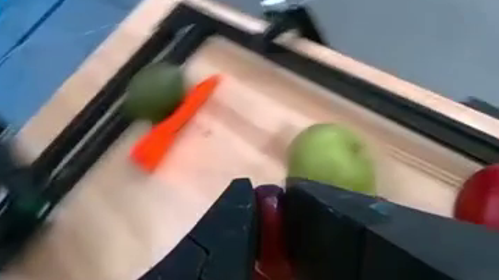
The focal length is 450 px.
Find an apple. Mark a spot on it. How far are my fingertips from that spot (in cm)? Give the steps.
Where the fingertips would meet: pixel (271, 195), depth ~ 10.9 cm
Apple: pixel (328, 159), depth ~ 35.6 cm
Forward = object depth - fingertip depth = 35.6 - 10.9 = 24.7 cm
Right of the fingertips ~ 6.9 cm
Down from the fingertips ~ 1.4 cm
Distance = sqrt(forward**2 + right**2 + down**2) = sqrt(24.7**2 + 6.9**2 + 1.4**2) = 25.7 cm
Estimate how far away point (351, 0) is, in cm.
172.4
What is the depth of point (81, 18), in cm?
248.9
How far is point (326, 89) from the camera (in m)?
0.472
